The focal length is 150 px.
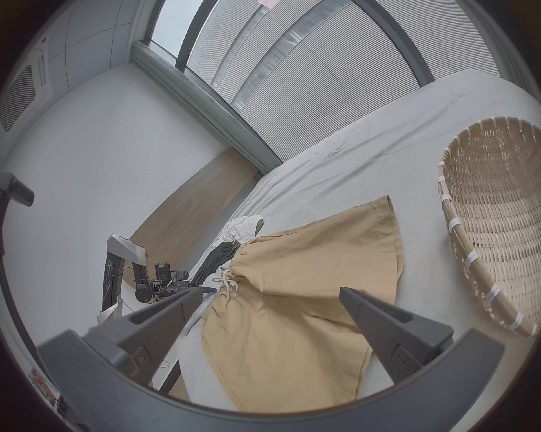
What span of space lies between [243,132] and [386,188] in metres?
1.309

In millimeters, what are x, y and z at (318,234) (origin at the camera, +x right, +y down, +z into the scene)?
(96, 34, 282)

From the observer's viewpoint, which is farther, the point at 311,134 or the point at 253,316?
the point at 311,134

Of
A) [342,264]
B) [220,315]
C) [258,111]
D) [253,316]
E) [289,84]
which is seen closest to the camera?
[342,264]

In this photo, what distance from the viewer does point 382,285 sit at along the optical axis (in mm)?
151

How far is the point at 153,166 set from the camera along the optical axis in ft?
3.191

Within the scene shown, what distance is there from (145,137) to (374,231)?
65.08 inches

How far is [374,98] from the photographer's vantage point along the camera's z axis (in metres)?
0.674

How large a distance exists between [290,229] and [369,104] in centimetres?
105.6

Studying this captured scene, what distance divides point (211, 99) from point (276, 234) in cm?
140.2

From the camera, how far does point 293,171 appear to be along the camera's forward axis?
2.818ft

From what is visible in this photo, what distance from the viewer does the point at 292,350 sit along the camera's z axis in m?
0.172

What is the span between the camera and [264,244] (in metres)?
0.412

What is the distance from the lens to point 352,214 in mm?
249

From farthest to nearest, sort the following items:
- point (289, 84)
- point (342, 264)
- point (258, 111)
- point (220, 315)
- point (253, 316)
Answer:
point (258, 111), point (289, 84), point (220, 315), point (253, 316), point (342, 264)

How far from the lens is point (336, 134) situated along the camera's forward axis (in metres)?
0.807

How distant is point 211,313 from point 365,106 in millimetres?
1389

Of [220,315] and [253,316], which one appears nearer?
[253,316]

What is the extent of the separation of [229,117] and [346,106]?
988 millimetres

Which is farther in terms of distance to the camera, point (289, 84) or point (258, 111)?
point (258, 111)

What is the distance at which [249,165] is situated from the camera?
58.16 inches

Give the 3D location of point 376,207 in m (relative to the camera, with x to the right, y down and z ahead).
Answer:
(0.182, -0.017, 0.216)

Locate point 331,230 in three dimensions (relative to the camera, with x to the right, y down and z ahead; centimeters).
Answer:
(11.7, 2.5, 26.6)
